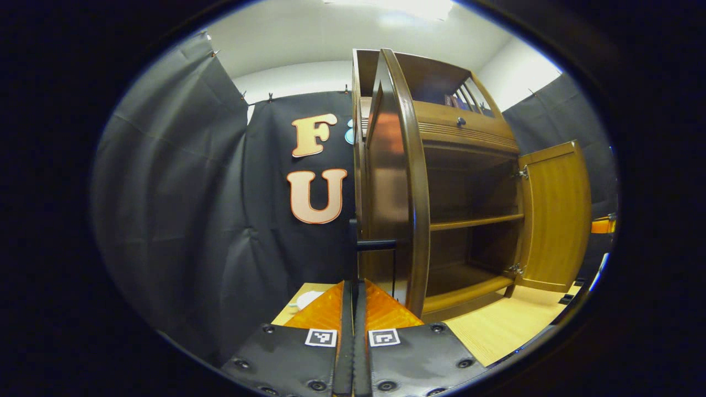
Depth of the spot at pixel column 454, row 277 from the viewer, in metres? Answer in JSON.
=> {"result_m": 0.597}
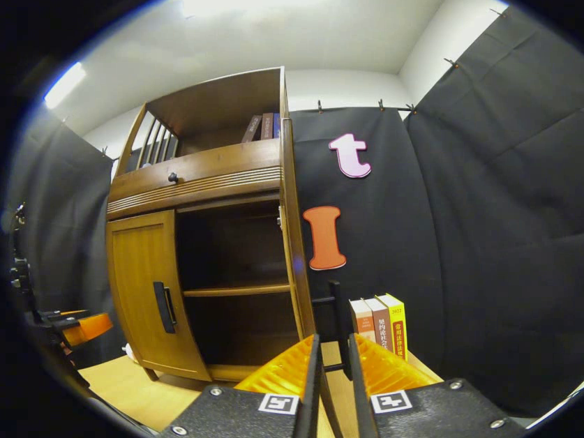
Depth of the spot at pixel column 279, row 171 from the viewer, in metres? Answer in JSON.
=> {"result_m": 0.518}
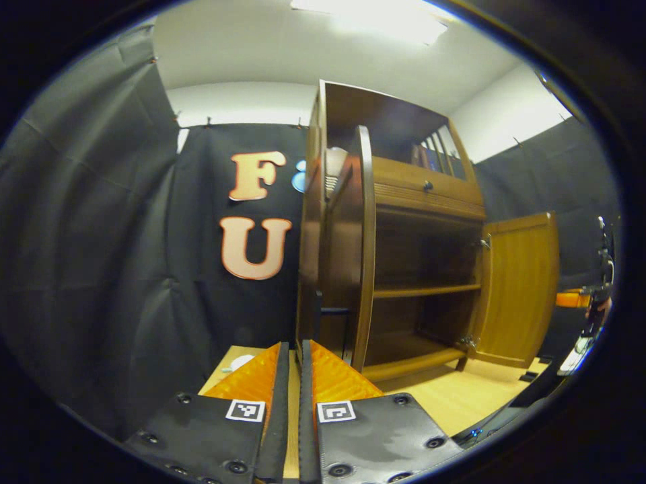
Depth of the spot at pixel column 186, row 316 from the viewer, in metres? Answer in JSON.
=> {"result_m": 0.820}
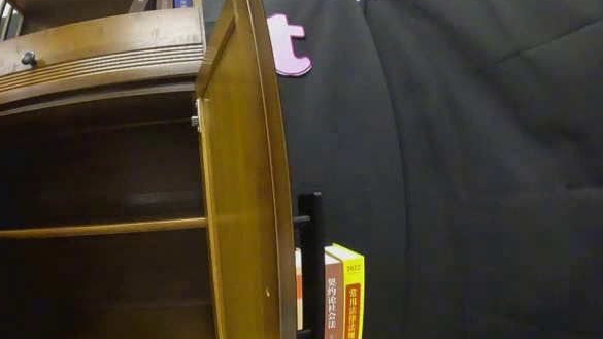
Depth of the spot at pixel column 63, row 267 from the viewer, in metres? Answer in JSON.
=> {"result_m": 0.666}
